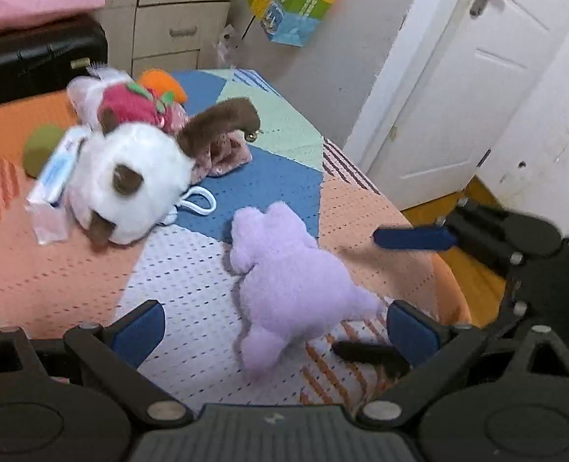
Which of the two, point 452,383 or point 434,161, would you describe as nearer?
point 452,383

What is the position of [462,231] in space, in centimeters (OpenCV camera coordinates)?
(11.5, 0.1, 21.8)

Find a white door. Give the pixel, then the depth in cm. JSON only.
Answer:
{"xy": [464, 63], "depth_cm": 82.8}

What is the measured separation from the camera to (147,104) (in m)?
0.227

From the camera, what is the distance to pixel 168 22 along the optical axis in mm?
998

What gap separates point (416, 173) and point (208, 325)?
1.124m

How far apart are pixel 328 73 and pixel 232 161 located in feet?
2.286

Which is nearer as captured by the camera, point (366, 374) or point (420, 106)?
point (366, 374)

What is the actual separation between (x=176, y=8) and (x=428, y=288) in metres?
1.111

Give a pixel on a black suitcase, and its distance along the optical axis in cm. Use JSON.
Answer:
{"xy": [37, 58], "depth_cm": 60.7}

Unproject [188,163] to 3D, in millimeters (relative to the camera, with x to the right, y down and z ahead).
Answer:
(-63, -44, 233)

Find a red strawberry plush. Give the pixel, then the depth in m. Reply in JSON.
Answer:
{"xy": [130, 104], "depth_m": 0.218}

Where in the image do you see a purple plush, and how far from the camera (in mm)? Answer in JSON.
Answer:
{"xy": [292, 279], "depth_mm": 227}

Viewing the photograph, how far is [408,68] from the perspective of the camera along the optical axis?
0.778 m

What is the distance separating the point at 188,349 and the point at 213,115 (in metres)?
0.147

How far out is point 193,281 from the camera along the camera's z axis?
24.3 centimetres

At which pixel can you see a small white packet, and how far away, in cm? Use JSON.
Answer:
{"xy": [54, 183], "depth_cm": 20.4}

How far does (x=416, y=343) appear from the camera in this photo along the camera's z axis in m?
0.119

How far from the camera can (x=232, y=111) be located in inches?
8.99

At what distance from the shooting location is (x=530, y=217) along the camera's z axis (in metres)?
0.211

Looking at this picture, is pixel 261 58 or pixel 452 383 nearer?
pixel 452 383

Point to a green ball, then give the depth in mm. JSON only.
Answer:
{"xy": [39, 154], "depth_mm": 230}

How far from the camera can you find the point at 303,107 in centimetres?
100.5
